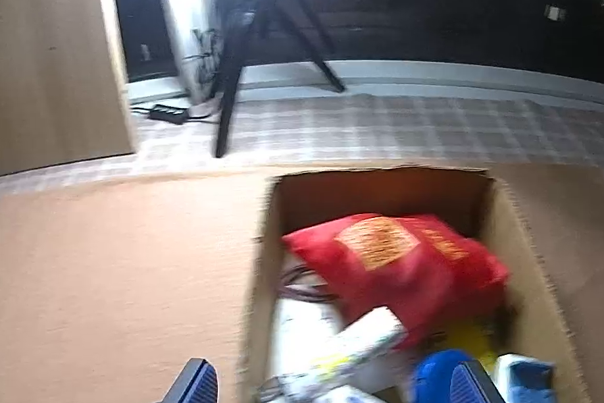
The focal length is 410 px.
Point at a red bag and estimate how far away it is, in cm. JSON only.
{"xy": [412, 264], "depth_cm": 22.5}
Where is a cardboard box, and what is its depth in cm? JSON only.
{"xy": [478, 205], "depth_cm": 29.6}
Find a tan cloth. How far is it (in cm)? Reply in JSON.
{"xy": [21, 324], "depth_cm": 28.0}
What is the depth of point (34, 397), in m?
0.238
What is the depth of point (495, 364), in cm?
24.5
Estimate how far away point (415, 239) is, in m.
0.237
